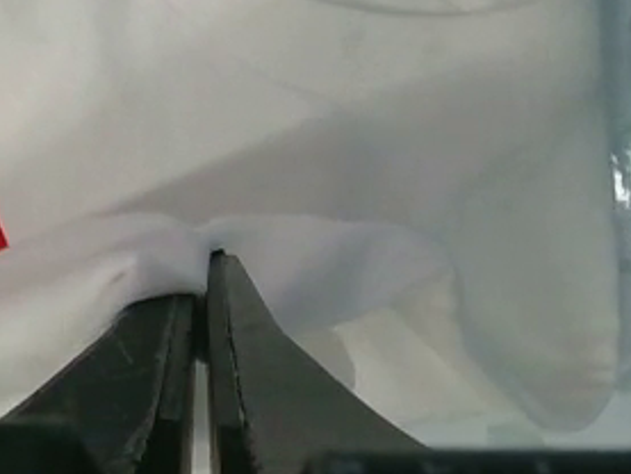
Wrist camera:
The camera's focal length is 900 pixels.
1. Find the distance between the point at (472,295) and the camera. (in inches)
9.5 in
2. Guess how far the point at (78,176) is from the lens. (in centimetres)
24.9 cm
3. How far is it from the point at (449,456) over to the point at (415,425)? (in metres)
0.226 m
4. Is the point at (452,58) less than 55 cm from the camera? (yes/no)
Yes
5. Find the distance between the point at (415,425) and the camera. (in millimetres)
256 mm
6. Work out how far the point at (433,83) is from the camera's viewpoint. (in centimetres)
22.6 cm
